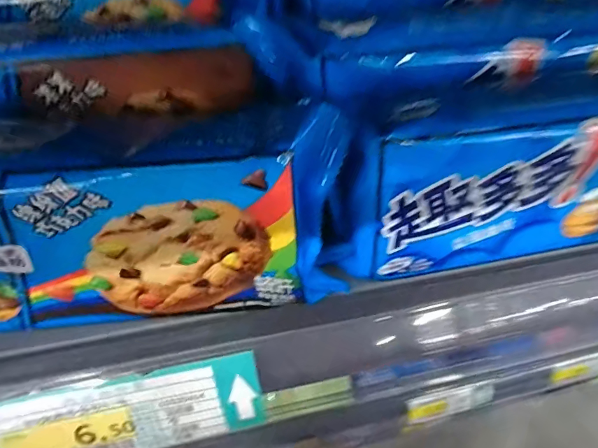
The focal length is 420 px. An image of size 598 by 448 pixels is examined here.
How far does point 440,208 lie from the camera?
0.143 metres

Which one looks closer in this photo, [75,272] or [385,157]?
[385,157]

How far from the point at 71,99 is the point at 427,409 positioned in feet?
1.477

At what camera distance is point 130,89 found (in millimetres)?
157

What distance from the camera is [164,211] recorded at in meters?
0.128

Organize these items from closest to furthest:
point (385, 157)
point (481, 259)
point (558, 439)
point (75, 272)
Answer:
point (385, 157), point (75, 272), point (481, 259), point (558, 439)

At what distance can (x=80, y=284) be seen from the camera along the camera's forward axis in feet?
0.491

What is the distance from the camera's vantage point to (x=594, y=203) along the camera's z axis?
15.3 centimetres

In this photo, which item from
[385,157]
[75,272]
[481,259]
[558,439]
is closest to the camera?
[385,157]

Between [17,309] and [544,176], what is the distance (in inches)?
7.41

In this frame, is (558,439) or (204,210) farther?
(558,439)

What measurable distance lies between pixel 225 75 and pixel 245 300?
0.082 meters

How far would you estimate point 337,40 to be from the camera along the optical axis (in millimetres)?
140

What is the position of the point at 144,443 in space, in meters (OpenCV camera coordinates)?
(-0.061, 0.088, 0.176)

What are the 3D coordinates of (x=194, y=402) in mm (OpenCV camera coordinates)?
(-40, 71, 171)

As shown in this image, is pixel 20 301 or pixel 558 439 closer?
pixel 20 301

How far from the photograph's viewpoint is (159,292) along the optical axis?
0.155 metres

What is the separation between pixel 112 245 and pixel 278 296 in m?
0.056

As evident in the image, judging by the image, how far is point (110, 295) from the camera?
0.154m

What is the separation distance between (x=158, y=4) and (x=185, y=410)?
0.162 meters

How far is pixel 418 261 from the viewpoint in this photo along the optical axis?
0.532 feet

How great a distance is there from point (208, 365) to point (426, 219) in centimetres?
9.9

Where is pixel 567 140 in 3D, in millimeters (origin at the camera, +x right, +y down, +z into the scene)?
(86, -27, 125)
